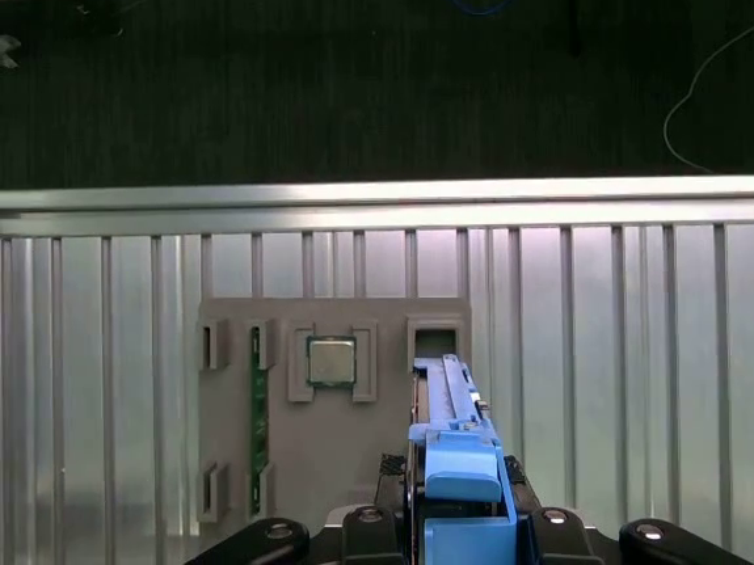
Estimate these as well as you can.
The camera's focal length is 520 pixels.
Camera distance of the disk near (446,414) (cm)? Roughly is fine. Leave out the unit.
18
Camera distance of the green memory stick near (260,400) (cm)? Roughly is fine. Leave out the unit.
38
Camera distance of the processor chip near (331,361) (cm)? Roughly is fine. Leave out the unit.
38
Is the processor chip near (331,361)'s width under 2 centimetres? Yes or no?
No
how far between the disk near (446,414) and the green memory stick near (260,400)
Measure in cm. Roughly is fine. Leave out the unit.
24
